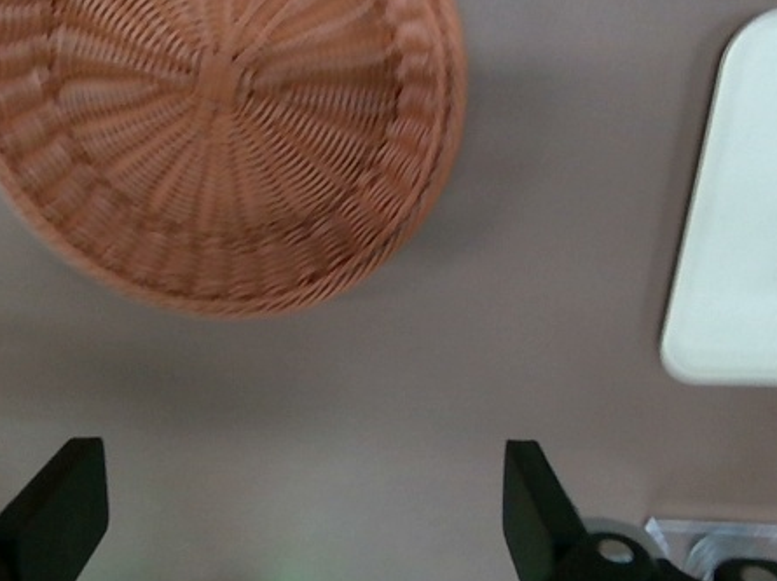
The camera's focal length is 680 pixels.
Query: Lateral shift needed to align the end effector with the basket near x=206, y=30?
a) 80 mm left
b) 80 mm right
Result: a) 80 mm left
Query: Give the along-axis distance from the fingertip plane to the basket.
a) 67 mm
b) 557 mm
c) 136 mm
d) 275 mm
Result: d) 275 mm
Query: To aim the TCP right at the basket, is that up or down in the image?
a) up
b) down
Result: a) up
